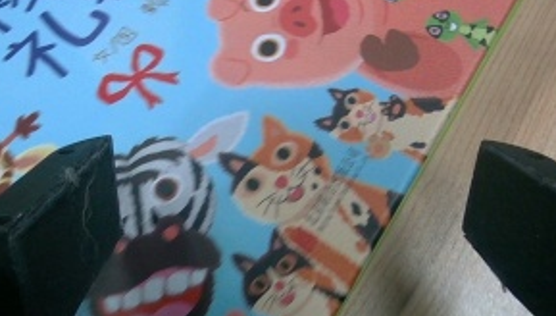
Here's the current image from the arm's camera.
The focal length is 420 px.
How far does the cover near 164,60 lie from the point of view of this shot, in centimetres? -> 13.3 cm
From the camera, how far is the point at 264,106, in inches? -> 4.9 in
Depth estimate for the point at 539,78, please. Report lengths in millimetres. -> 150 mm
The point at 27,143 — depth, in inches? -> 5.1 in
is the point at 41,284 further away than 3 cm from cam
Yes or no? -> yes
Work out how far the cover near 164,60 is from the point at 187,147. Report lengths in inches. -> 1.3 in
